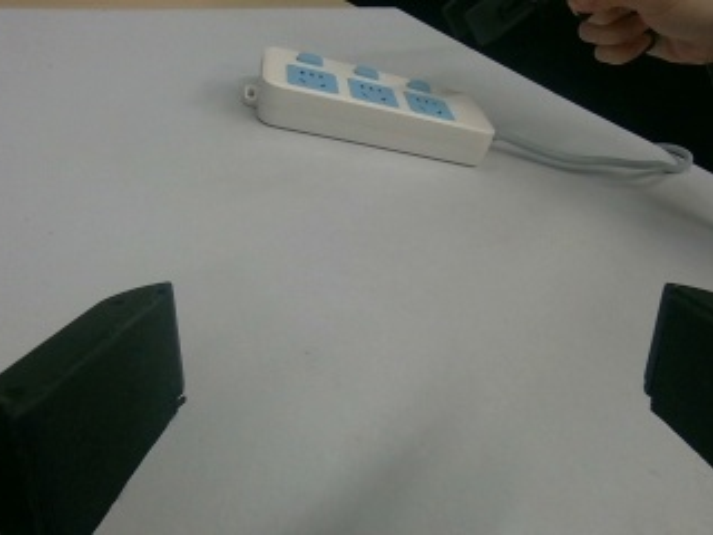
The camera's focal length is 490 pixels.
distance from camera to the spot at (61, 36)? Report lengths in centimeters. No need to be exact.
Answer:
Maybe 33 cm.
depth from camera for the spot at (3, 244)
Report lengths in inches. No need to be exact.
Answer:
8 in from the camera.
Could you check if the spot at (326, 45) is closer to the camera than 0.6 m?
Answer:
Yep.
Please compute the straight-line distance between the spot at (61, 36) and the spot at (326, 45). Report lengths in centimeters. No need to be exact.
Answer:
Approximately 22 cm.
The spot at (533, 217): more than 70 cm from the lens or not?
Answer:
Nope.
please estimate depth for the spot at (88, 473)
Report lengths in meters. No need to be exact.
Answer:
Depth: 0.07 m.
